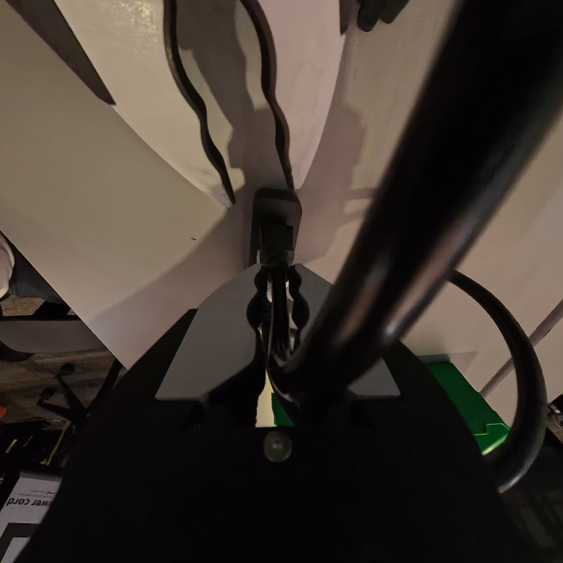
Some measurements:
- I want to know how far the spot at pixel x=44, y=259 is from the camera. Round it.
- 22 cm
- If I'm looking through this camera, how far away is the spot at pixel x=310, y=305? Round it.
- 10 cm
- What depth does the camera see the spot at pixel x=137, y=81 at? Round it.
- 7 cm
- Depth-wise, how much farther is the spot at pixel x=537, y=313 than the spot at pixel x=406, y=141? Round it.
- 28 cm
- How far does the camera sit from the spot at pixel x=169, y=152? Round it.
- 9 cm
- Give me the range from the camera to the spot at pixel x=455, y=335. Round it.
- 33 cm
- What is the true 3D distance from the spot at pixel x=169, y=152 to the spot at pixel x=406, y=141? Round it.
- 9 cm
